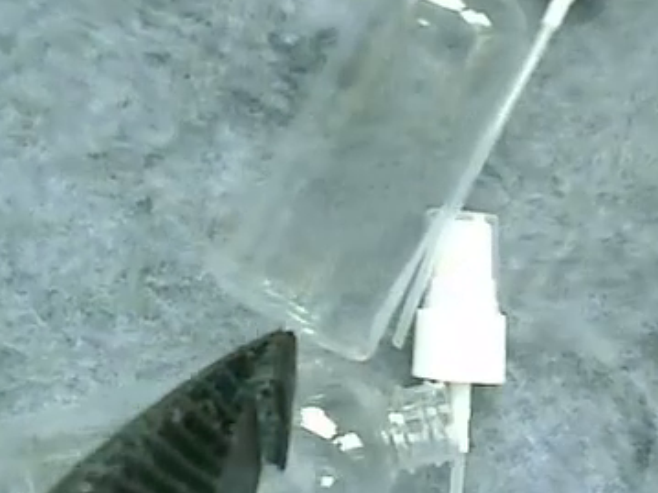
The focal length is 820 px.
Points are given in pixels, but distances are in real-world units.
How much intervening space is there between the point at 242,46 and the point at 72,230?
6.7 centimetres

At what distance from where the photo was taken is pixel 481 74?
0.215 metres

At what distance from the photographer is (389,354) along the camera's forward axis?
216mm

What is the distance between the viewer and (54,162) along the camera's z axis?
22.4 cm

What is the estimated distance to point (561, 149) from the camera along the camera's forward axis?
212 millimetres

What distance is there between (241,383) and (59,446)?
0.128 meters

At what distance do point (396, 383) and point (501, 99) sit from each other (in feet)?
0.260

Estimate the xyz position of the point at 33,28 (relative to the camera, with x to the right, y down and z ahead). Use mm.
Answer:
(-80, -59, 225)

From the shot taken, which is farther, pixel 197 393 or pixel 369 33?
pixel 369 33

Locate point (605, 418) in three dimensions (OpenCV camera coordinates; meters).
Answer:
(0.071, 0.044, 0.211)

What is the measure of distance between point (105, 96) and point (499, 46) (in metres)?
0.106

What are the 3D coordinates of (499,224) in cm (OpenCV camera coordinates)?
(4.5, -0.6, 21.4)

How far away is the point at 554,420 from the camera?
0.213 metres

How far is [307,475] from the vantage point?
0.218 metres

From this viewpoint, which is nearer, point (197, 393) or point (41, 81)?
point (197, 393)

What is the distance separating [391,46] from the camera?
0.710ft

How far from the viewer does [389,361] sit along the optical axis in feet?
0.710

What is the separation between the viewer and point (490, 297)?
20.2 centimetres

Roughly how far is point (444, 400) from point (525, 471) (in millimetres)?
38
